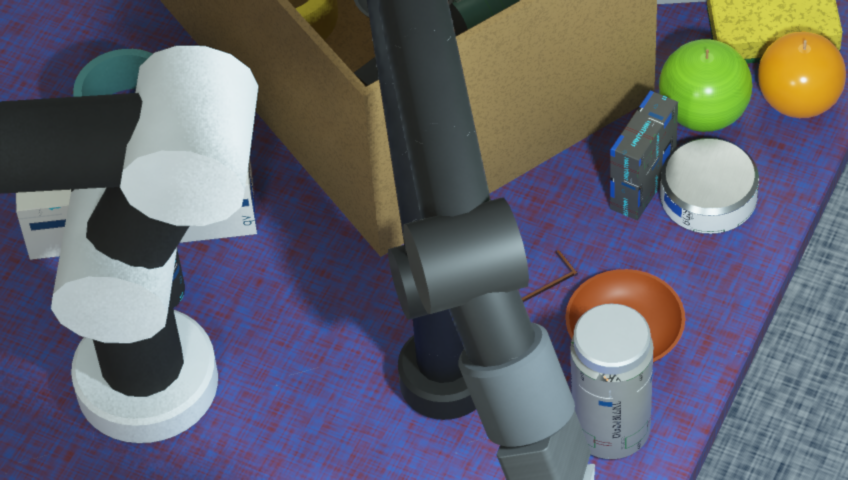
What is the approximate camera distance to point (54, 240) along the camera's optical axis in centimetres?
234.1

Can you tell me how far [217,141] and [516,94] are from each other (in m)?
0.423

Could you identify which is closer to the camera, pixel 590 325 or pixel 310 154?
pixel 590 325

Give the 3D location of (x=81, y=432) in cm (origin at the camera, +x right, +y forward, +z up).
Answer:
(-28.7, 225.0, -16.2)

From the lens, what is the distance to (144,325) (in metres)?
2.114

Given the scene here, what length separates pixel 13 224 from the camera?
238.5 cm

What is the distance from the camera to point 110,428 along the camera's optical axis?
2.229 metres

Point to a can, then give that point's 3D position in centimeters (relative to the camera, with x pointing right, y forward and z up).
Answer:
(709, 186), at (24.8, 232.7, 4.6)

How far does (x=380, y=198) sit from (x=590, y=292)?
197 mm

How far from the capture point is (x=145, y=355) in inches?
85.89

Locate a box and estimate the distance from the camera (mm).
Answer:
[642,155], 2286 mm

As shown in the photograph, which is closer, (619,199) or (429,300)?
(429,300)

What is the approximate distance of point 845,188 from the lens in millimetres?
3425

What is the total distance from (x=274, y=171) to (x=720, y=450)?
3.231 feet

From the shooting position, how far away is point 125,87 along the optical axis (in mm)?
2469

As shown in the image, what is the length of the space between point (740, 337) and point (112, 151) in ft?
1.971

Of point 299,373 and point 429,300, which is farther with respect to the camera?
point 299,373

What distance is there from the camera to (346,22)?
98.53 inches

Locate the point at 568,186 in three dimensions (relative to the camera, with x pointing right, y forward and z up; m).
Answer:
(0.128, 2.379, 0.047)
